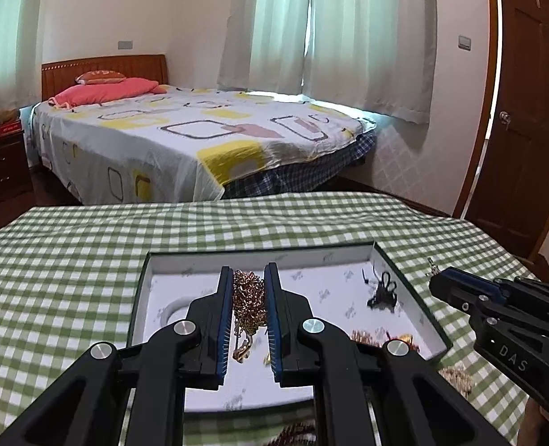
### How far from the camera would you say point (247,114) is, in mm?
1142 millimeters

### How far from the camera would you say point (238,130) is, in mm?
822 millimeters

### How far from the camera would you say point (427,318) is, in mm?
282 millimeters

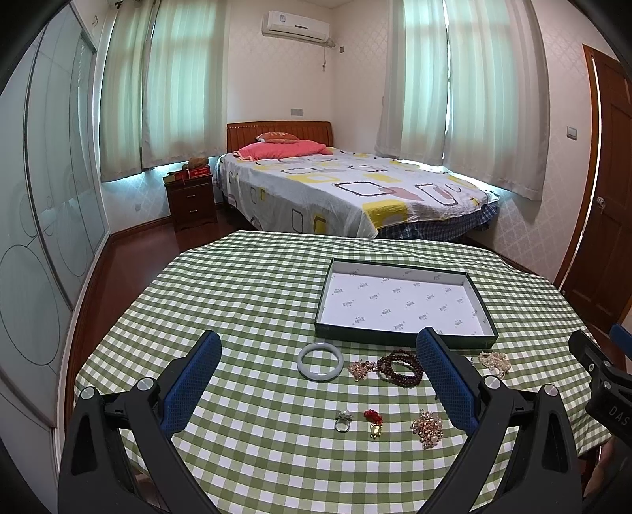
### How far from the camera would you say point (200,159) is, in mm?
1912 millimeters

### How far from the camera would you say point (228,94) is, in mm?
1970 millimeters

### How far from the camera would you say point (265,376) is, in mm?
318 millimeters

